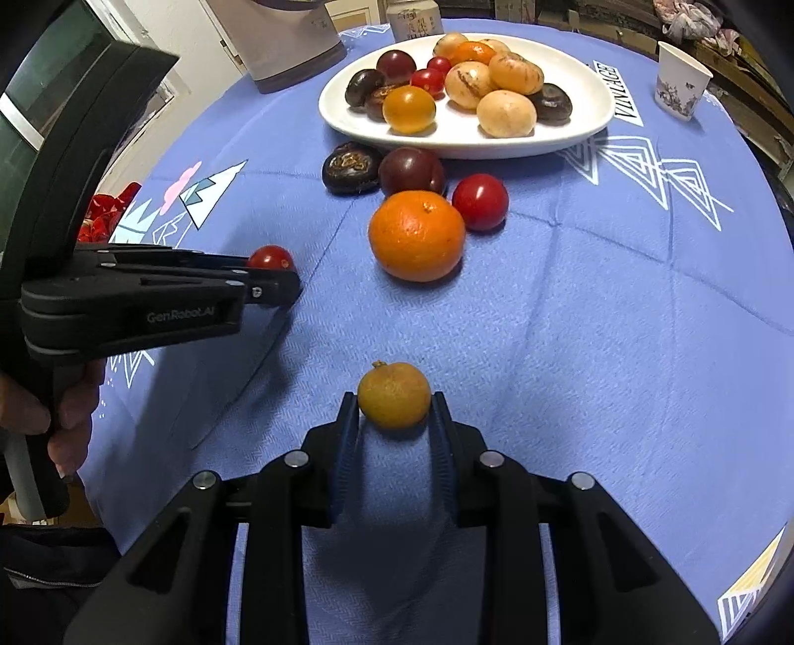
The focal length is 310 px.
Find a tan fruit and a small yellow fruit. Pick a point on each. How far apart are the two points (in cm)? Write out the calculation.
Tan fruit: at (505, 112), depth ≈ 15.5 cm
Small yellow fruit: at (392, 393), depth ≈ 11.1 cm
Offset across the image ≈ 18.2 cm
Depth offset = 15.5 - 11.1 = 4.4 cm
Distance = √(offset across the image² + depth offset²) = √(18.2² + 4.4²) = 18.7 cm
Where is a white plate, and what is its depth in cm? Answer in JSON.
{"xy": [453, 144], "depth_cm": 14.7}
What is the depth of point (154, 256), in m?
0.12
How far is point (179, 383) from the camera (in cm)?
18.3
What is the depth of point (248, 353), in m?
0.17
